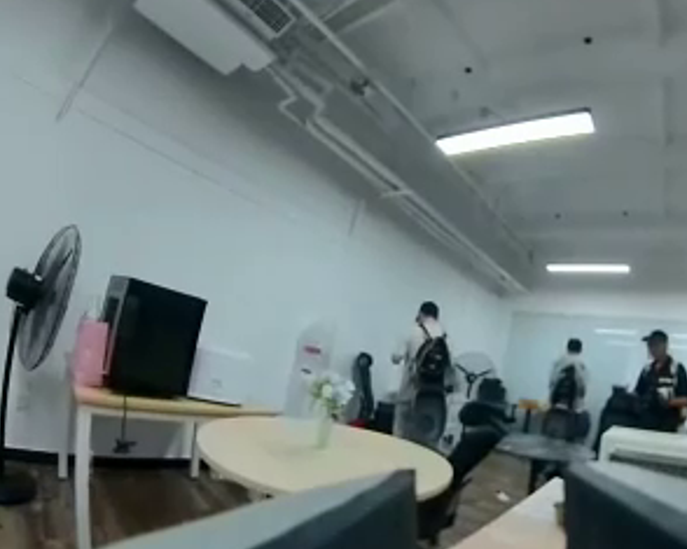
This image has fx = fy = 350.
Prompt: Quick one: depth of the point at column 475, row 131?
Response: Around 7.9ft.

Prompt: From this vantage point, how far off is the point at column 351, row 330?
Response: Around 12.3ft.

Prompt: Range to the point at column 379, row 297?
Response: Around 13.1ft.

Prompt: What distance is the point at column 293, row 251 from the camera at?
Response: Around 10.9ft.

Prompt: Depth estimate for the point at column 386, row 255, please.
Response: Around 13.4ft.

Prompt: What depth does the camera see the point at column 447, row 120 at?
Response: Around 11.7ft.

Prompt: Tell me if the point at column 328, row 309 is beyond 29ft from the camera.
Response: No.

